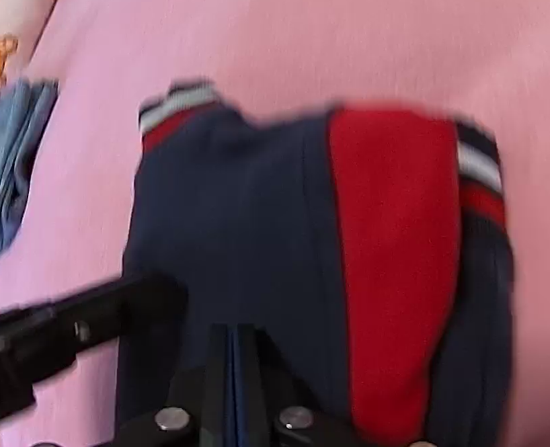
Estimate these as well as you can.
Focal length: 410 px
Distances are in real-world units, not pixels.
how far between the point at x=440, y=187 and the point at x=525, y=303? 4.4 centimeters.
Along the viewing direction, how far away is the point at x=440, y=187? 10.7 centimeters.
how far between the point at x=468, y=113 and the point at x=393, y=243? 6.8 centimeters.
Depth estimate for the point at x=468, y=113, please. 13.5 centimeters.
